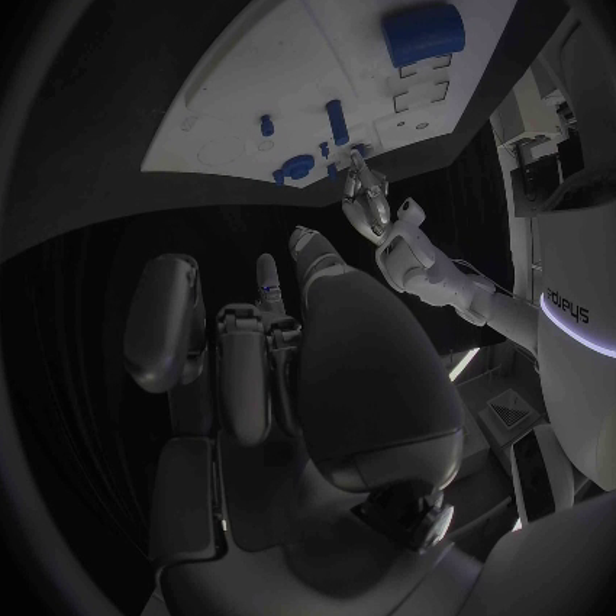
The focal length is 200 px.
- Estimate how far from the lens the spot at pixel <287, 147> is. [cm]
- 25.4 cm
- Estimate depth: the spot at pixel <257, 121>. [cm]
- 15.6 cm
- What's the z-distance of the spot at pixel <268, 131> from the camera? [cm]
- 15.8 cm
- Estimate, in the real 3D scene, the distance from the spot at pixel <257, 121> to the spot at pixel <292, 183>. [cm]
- 27.7 cm
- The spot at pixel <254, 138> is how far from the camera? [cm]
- 20.5 cm
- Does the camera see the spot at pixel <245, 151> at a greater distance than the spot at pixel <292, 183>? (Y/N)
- N
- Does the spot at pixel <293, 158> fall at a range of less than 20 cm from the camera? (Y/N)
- N
